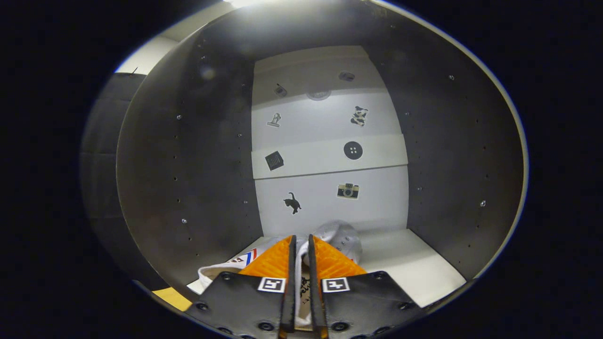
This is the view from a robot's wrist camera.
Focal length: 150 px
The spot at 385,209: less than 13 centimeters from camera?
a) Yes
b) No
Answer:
b
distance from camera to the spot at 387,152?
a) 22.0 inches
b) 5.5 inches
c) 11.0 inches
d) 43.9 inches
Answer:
c
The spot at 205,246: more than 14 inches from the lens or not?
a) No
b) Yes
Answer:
a
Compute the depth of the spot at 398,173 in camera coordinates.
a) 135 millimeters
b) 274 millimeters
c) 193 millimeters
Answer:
b
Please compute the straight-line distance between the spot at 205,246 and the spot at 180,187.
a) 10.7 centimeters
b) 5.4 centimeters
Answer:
a
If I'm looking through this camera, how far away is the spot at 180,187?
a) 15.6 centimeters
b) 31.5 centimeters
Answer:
a
